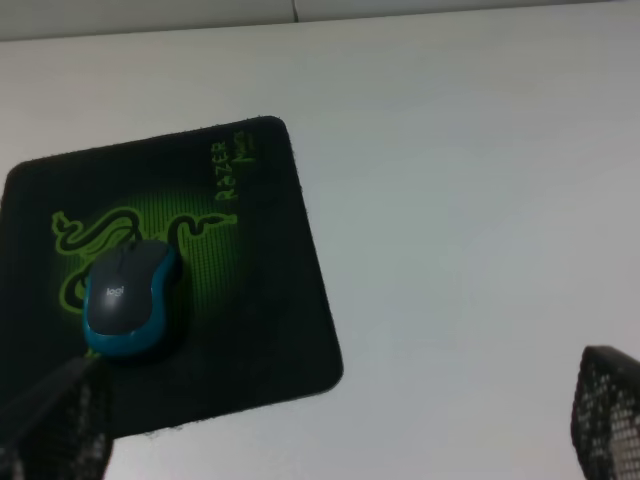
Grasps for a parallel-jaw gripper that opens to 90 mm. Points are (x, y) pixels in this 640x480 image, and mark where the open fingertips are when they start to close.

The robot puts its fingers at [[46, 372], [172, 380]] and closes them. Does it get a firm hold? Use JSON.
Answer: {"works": false, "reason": "misses"}

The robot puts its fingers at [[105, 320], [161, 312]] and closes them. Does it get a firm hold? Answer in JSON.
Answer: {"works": false, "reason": "too_narrow"}

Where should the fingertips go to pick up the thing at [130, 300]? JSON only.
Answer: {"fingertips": [[77, 297], [196, 306]]}

